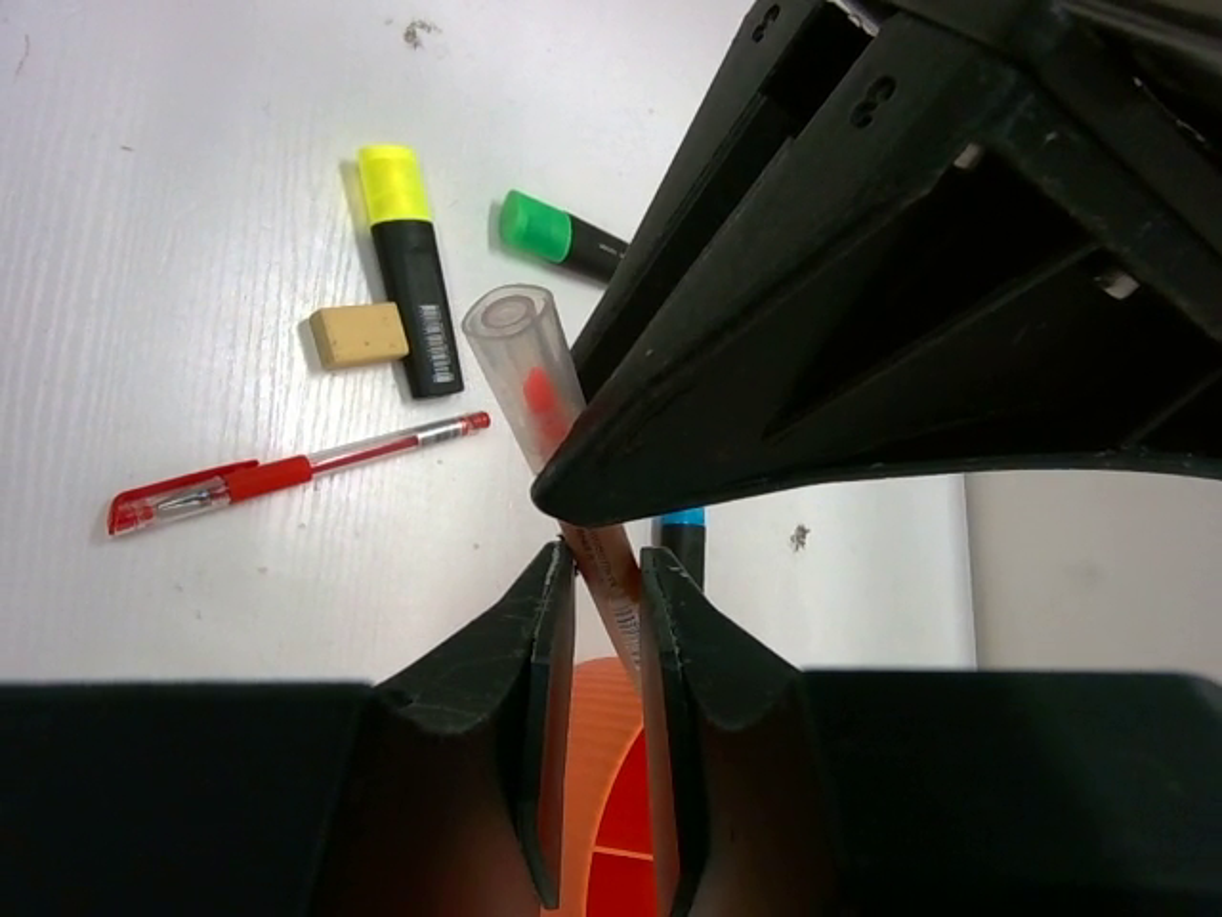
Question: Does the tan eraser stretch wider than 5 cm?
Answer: no

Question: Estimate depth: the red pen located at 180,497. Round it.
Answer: 24 cm

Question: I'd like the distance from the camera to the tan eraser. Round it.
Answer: 29 cm

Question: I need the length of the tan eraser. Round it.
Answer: 3 cm

